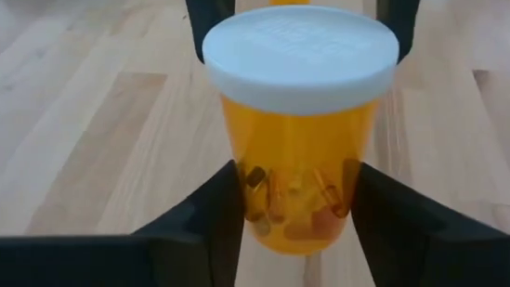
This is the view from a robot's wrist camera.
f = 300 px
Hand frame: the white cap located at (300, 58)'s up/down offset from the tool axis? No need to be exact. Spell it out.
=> Five centimetres up.
